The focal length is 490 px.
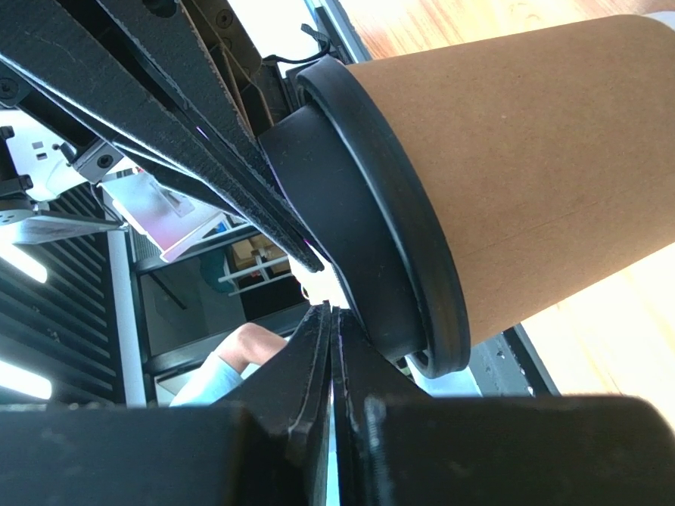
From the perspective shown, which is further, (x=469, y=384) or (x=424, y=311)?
(x=469, y=384)

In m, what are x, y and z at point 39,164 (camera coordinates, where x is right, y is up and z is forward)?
(-0.266, 0.079, 0.432)

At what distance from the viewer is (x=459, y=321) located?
0.11m

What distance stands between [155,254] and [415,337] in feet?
17.14

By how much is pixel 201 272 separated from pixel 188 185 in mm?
5157

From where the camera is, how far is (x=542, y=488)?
3.0 centimetres

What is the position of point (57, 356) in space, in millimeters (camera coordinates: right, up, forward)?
(-2041, -756, 3523)

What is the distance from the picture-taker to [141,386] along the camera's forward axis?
4157mm

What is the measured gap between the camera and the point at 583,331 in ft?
0.76

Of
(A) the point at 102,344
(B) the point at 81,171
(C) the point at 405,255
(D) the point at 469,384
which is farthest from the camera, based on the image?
(A) the point at 102,344

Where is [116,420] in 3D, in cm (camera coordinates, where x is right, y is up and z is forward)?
(-1.5, -1.2, 3.3)

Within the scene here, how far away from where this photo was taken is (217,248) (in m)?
5.09

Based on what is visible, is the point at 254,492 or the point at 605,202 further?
the point at 605,202

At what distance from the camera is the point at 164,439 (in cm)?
3.3

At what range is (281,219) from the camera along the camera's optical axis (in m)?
0.14

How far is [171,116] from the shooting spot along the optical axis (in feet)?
0.41

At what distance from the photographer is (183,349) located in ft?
14.61

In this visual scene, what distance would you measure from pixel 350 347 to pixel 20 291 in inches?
160.87

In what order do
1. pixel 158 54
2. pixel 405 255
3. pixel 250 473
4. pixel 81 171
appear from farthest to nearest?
pixel 81 171, pixel 158 54, pixel 405 255, pixel 250 473

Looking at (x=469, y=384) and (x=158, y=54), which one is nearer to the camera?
(x=158, y=54)

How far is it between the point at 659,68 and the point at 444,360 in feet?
0.28

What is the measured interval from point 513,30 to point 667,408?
0.538 feet

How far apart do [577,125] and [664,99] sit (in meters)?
0.02
